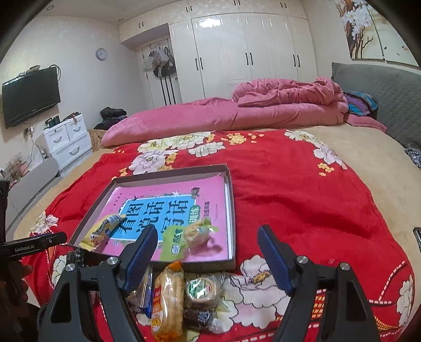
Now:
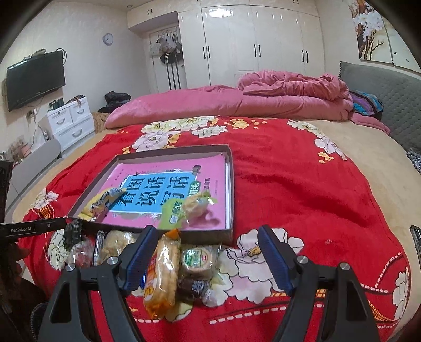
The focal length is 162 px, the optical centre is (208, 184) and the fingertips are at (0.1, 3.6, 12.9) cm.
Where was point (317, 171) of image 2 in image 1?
[318, 185]
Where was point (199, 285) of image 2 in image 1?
[205, 315]
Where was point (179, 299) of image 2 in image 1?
[185, 328]
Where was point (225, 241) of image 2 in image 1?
[228, 269]
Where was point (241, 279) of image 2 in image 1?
[246, 306]
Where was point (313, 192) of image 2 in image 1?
[315, 209]
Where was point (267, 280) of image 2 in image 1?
[271, 306]
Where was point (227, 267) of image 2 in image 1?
[231, 294]
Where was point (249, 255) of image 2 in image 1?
[252, 282]
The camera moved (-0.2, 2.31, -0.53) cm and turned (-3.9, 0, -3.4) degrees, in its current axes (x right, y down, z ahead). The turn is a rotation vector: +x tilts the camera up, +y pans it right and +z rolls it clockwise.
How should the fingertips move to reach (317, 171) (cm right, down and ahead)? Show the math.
In image 1: (318, 185)
Lens distortion: too large to triangulate
Depth by eye ~ 26.6 cm
Right of the camera ~ 21.5 cm
Down from the camera ~ -2.6 cm
Offset = (right, down, depth) - fingertips = (21.5, -2.6, 26.6) - (0.1, 3.6, 12.9) = (21.4, -6.2, 13.7) cm
Between the fingers? no
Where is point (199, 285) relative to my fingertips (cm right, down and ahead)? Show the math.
In image 1: (205, 315)
Lens distortion: too large to triangulate
Depth by eye ~ 13.5 cm
Right of the camera ~ -0.9 cm
Down from the camera ~ 9.8 cm
Offset = (right, down, depth) - fingertips = (-0.9, 9.8, 13.5) - (0.1, 3.6, 12.9) = (-1.0, 6.2, 0.6) cm
Between the fingers? no
